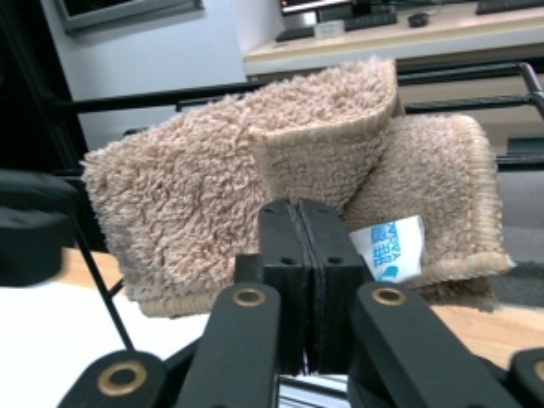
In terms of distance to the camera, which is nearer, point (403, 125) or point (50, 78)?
point (403, 125)

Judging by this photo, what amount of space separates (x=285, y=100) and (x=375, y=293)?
9.5 cm

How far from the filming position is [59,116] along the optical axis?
4.712 feet

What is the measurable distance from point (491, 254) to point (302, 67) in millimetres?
1248

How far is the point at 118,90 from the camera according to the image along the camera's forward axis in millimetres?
1602

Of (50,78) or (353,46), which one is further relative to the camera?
(50,78)

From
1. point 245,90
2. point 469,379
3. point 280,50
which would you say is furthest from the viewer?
point 280,50

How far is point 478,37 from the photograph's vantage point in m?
1.082

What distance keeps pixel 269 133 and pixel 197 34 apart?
139.6 cm

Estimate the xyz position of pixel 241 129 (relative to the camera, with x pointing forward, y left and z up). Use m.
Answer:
(0.141, 0.011, 0.026)

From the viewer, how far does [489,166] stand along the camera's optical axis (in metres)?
0.133

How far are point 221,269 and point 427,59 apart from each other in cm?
119.5

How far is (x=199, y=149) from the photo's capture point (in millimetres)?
146

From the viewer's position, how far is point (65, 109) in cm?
139.2

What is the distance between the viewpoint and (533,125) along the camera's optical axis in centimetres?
117.4

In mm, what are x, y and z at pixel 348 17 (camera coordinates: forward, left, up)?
(1626, -308, 756)

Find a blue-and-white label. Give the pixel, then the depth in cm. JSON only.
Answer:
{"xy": [390, 249], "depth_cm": 13.6}

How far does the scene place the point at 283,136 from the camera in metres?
0.121
